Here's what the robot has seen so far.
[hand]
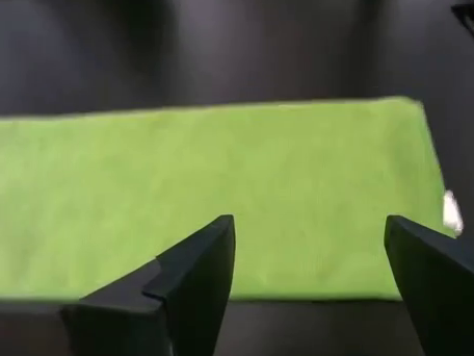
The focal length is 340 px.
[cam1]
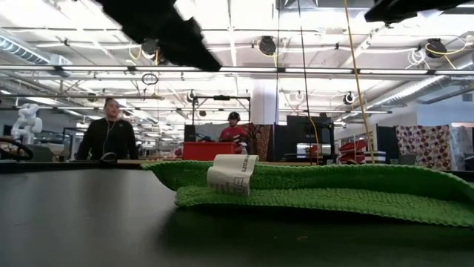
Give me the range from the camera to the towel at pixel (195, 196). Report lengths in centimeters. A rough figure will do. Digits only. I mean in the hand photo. 25
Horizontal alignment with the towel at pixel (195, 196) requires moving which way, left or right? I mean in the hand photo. left
